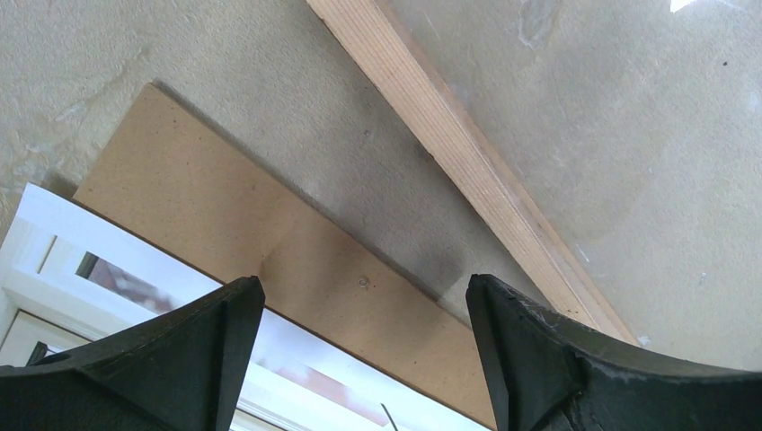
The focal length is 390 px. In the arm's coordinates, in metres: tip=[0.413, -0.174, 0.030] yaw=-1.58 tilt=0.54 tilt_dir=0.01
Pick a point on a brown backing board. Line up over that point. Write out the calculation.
Brown backing board: at (172, 184)
Where the gripper would land: (367, 272)
Offset right in the picture: about -0.073 m
Offset up in the picture: about 0.037 m
Picture right, in the arm's axes = (cos(yaw), sin(yaw)) = (cos(-1.58), sin(-1.58)) = (-0.009, -1.000)
Picture up, in the arm's axes = (-sin(yaw), cos(yaw)) = (1.000, -0.009)
Move = offset right * picture right + offset up * picture up = -0.073 * (-0.009, -1.000) + 0.037 * (1.000, -0.009) = (0.038, 0.073) m
Goal = tip + move = (0.413, -0.174) + (0.038, 0.073) = (0.451, -0.101) m
Distance to move = sqrt(0.038^2 + 0.073^2) = 0.082 m
Lined up already (within 0.02 m)? 0.082 >= 0.02, so no
